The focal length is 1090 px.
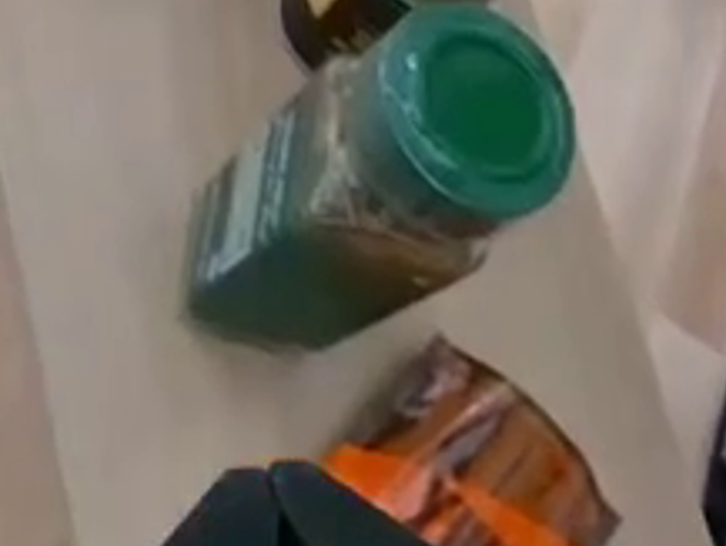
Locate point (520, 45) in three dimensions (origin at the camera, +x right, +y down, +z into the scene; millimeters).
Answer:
(33, -50, 253)

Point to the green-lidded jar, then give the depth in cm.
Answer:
[399,179], 23.2 cm

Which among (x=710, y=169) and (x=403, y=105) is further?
(x=710, y=169)

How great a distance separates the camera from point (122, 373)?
10.74 inches

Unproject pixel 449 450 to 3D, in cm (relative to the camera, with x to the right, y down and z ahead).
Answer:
(2.1, 4.5, 28.4)

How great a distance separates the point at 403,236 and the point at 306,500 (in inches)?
5.99

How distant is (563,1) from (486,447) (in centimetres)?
39.5

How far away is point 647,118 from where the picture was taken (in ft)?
2.057

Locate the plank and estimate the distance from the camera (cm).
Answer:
(118, 145), 29.3 cm

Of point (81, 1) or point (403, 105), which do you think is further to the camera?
point (81, 1)

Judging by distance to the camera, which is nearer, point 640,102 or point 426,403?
point 426,403

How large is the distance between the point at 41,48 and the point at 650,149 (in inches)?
16.01

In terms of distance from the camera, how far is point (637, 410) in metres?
0.361

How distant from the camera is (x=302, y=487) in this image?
3.79 inches

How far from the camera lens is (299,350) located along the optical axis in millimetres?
300

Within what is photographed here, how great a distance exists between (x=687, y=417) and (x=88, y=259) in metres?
0.380

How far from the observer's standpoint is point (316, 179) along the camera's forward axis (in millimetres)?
243

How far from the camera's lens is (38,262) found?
10.67 inches

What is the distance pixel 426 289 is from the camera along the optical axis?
26.2 cm
